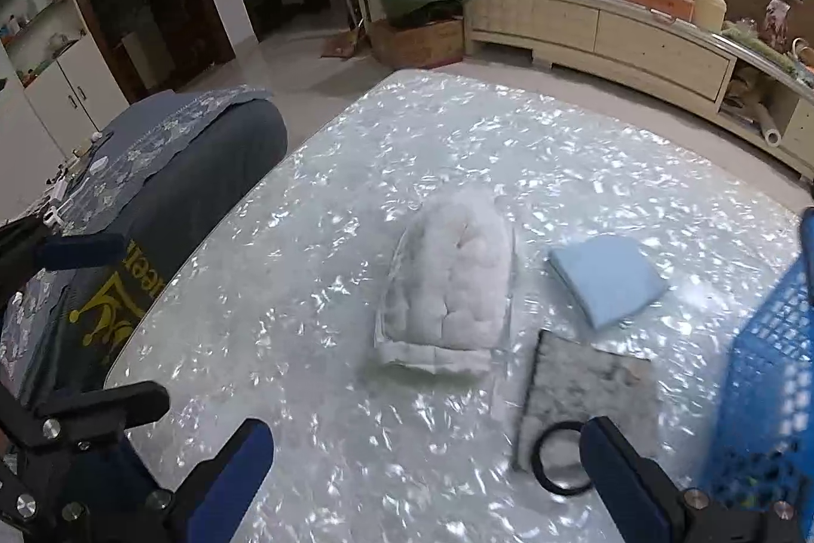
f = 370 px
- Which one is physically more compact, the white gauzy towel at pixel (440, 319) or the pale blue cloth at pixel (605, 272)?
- The pale blue cloth.
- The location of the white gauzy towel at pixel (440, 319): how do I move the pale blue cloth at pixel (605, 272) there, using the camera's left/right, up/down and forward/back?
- 12.2 cm left, 3.3 cm down and 1.2 cm back.
